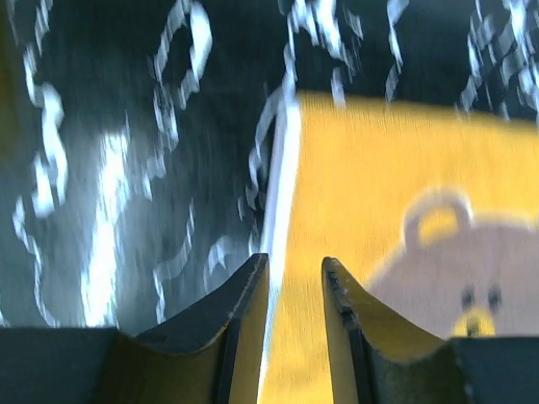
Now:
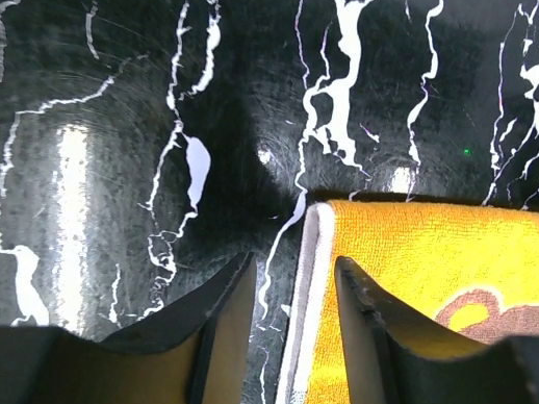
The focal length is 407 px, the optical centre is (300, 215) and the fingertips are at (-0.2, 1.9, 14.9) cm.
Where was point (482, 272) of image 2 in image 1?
[451, 177]
